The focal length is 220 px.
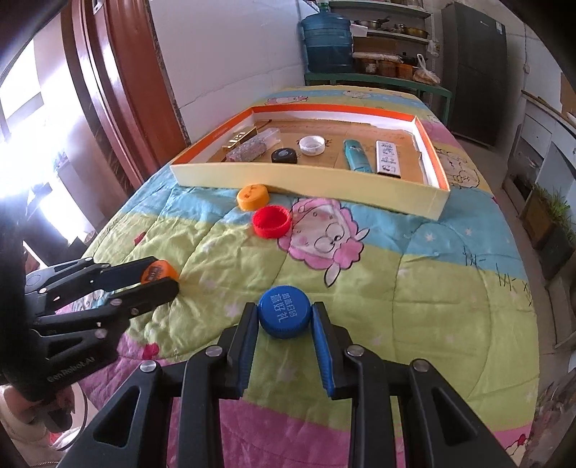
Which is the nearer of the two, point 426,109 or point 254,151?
point 254,151

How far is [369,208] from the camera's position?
0.573 ft

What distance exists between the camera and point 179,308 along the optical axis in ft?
0.468

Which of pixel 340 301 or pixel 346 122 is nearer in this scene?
pixel 340 301

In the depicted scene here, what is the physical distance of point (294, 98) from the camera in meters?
0.493

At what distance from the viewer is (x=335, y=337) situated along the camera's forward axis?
3.48 inches

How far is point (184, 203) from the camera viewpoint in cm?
22.0

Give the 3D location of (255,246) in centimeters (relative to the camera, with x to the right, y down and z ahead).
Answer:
(-2.3, -0.4, 17.0)

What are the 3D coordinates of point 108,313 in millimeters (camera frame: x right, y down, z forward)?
(-96, 33, 88)

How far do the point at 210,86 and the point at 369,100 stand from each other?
0.388 m

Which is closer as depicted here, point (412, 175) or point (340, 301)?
point (340, 301)

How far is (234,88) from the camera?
17.41 inches

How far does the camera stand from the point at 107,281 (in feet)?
0.419

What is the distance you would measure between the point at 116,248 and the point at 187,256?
0.112m

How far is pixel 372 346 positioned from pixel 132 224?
0.273 meters

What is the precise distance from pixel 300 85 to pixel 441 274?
1.112 m

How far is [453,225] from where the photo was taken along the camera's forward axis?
15.6 centimetres
